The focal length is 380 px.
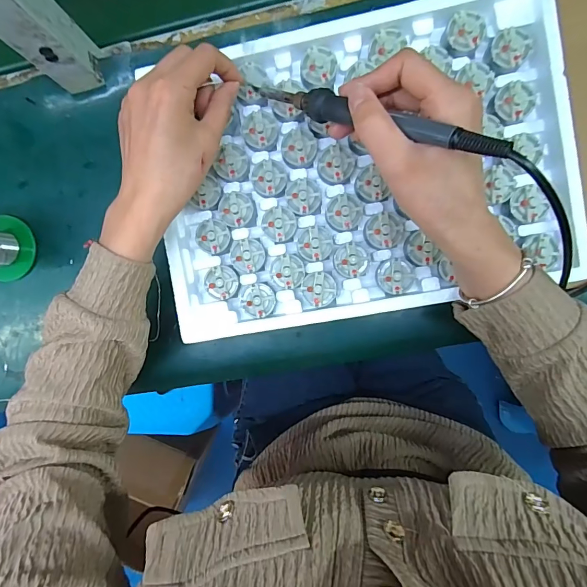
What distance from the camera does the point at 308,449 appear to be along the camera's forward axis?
0.393 m

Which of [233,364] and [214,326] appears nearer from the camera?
[214,326]

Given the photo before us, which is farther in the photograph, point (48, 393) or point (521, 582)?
point (48, 393)

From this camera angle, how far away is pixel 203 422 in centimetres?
65.8

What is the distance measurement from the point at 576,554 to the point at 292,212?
0.285 metres

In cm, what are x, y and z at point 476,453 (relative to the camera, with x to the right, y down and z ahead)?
(20.0, 17.6, 42.6)

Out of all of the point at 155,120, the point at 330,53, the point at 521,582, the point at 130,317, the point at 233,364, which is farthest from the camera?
the point at 233,364

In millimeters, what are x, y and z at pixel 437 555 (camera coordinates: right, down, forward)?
(79, 143, 211)

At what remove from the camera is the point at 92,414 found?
0.302 meters

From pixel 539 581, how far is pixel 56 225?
467 millimetres

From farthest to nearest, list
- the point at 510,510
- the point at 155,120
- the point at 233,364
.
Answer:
the point at 233,364 → the point at 155,120 → the point at 510,510

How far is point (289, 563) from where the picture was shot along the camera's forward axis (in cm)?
20.1

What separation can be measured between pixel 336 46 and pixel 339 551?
37.6cm

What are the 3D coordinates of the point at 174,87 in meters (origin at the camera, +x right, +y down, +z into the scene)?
(-0.081, -0.140, 0.255)

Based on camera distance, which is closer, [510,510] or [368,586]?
[368,586]

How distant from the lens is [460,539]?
210mm

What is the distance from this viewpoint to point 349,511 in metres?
0.242

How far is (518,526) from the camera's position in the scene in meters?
0.215

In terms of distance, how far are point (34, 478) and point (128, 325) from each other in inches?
4.66

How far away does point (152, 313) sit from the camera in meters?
0.381

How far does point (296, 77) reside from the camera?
34.6 centimetres

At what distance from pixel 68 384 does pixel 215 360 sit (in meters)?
0.141

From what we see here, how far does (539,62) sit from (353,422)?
0.376 metres
